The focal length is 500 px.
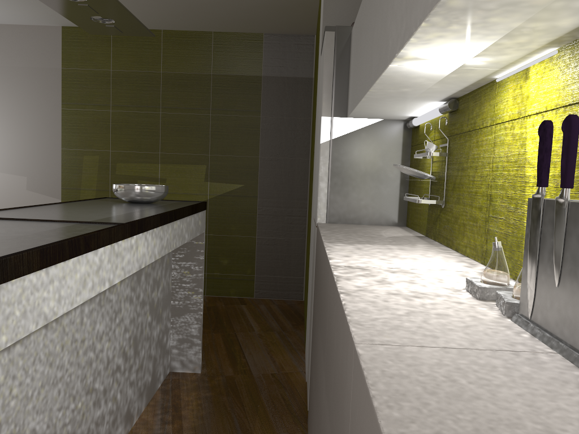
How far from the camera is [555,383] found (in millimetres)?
622

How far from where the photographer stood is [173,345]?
3295mm

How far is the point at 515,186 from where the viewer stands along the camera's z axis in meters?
1.29

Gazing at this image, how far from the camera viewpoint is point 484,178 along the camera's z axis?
1.52 metres

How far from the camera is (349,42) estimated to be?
2533 mm

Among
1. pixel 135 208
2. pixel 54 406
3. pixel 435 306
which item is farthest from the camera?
pixel 135 208

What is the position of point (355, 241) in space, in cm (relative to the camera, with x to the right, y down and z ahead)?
(25, 9, 193)

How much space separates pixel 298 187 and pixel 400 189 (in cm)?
269

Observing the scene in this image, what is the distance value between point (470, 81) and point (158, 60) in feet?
14.1

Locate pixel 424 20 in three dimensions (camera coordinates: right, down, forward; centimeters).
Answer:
(26, -37, 95)

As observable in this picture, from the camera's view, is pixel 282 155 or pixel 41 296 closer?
pixel 41 296

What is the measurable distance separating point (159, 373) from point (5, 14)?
12.9 ft

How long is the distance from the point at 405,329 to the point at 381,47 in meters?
0.94

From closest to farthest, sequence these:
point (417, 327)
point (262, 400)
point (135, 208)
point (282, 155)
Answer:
point (417, 327) → point (135, 208) → point (262, 400) → point (282, 155)

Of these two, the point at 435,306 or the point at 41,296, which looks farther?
the point at 41,296

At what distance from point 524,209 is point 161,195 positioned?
6.83ft

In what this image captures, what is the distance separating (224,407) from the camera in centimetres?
284

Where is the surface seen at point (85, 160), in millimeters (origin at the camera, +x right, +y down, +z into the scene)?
(-2141, -591, 5266)

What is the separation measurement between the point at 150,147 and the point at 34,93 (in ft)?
4.37

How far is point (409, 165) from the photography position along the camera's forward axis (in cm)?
258

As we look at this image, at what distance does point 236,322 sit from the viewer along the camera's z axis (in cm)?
444

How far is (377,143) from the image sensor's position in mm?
2573

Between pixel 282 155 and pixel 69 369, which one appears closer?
pixel 69 369
